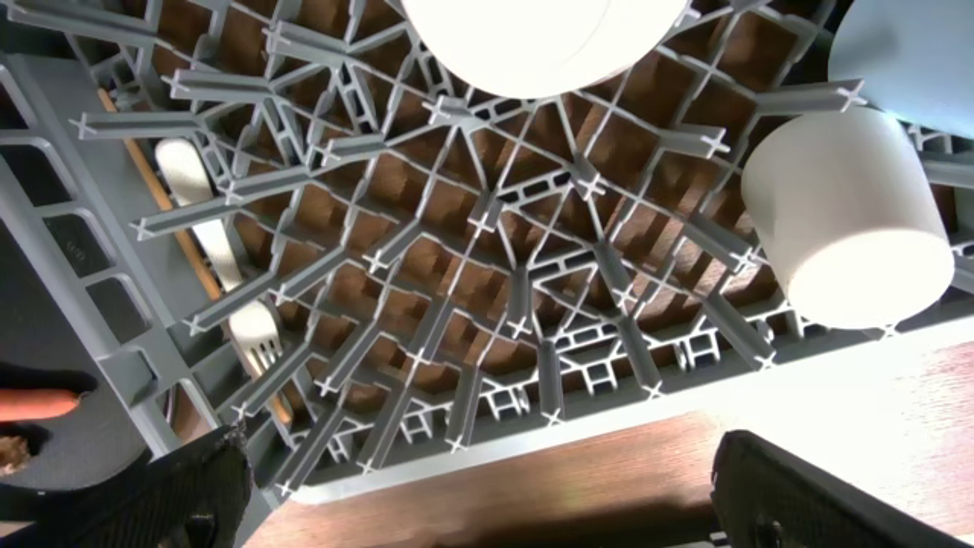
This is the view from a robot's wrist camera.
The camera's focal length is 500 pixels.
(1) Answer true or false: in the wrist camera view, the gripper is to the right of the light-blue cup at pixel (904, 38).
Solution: False.
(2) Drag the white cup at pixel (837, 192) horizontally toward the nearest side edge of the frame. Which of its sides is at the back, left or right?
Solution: Left.
